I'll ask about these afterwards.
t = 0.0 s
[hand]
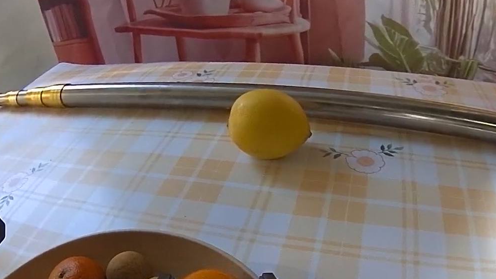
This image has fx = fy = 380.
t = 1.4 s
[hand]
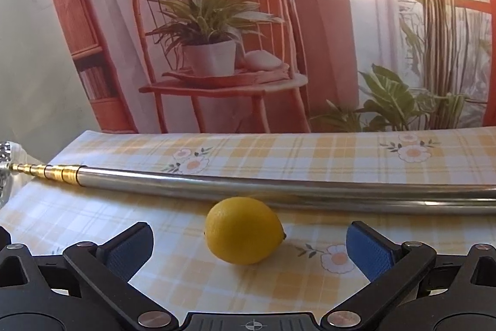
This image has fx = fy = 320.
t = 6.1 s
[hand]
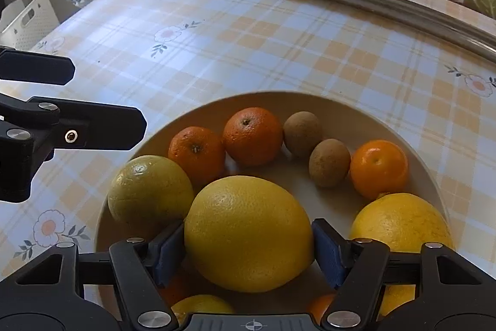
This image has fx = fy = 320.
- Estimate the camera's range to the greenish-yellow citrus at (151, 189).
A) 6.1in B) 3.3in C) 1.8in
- A) 6.1in
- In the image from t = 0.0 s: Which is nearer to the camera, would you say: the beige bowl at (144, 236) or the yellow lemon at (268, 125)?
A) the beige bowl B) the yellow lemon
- A) the beige bowl
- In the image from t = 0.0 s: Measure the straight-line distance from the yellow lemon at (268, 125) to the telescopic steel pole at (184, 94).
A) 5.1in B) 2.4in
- A) 5.1in
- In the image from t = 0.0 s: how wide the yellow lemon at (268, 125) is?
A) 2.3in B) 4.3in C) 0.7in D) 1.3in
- A) 2.3in
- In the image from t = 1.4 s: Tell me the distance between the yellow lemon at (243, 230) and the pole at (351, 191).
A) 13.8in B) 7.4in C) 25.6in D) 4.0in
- D) 4.0in
